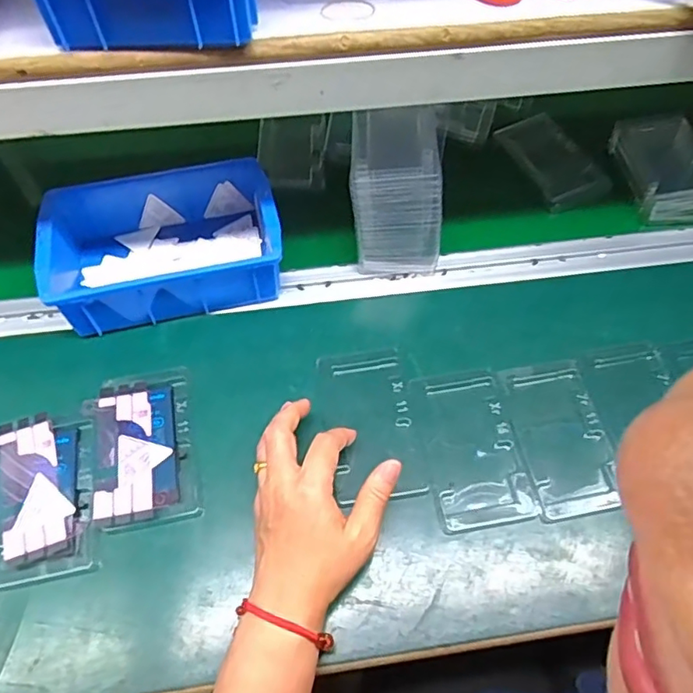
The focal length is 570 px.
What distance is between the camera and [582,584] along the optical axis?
0.406 m

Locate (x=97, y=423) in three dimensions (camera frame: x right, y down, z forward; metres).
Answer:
(-0.203, 0.063, 0.462)

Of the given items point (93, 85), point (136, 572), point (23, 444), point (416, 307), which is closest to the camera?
point (93, 85)

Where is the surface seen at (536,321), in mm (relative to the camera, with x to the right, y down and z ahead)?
(174, -23, 519)

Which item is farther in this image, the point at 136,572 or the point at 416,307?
the point at 416,307

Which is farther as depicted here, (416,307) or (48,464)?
(416,307)

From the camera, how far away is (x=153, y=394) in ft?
1.560

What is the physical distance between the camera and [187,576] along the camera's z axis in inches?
16.27

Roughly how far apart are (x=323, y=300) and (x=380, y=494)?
0.223 m

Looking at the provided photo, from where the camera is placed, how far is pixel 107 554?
0.413 m

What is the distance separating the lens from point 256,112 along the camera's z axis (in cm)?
40.0

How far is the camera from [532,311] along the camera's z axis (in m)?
0.524

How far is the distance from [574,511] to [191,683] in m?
0.300

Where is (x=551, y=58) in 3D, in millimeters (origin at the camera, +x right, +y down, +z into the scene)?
(143, -201, 394)

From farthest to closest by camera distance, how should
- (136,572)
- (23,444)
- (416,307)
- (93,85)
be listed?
(416,307), (23,444), (136,572), (93,85)

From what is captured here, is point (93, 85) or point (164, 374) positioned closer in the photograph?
point (93, 85)

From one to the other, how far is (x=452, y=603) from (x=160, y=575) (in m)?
0.212

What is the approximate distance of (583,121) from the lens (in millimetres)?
631

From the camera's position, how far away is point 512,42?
0.382 m

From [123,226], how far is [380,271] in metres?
0.261

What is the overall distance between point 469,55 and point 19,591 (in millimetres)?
486

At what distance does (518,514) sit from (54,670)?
0.344 metres

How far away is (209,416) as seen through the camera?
0.471 metres
